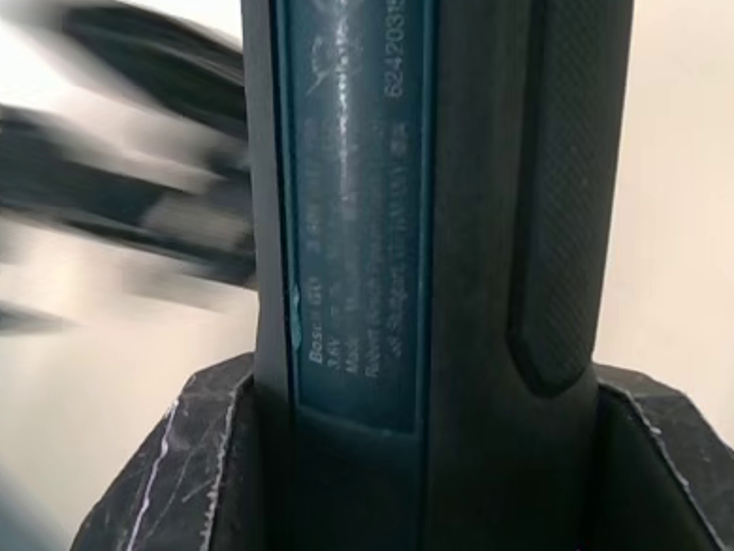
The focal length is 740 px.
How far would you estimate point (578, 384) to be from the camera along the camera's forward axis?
0.232ft

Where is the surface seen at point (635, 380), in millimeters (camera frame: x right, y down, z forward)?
(29, 11, 80)

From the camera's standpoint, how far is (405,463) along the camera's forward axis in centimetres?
6.8

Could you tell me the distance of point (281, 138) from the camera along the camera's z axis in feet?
0.220

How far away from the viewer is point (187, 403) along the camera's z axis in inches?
2.96

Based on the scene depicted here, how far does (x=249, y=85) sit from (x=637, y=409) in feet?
0.161

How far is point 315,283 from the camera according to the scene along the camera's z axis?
0.219 ft

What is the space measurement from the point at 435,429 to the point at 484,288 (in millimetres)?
14

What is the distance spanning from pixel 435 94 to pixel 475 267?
0.048ft

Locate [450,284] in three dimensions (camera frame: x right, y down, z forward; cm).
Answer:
(0.7, 0.1, 6.3)

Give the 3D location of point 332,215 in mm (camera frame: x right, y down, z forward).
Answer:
(-3, -5, 64)

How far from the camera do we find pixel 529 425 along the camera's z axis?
0.223ft

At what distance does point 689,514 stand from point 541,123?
0.035 m

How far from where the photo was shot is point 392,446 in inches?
2.67

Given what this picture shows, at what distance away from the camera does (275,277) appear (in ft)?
0.228

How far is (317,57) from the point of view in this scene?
0.062 metres

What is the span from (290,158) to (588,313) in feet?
0.102
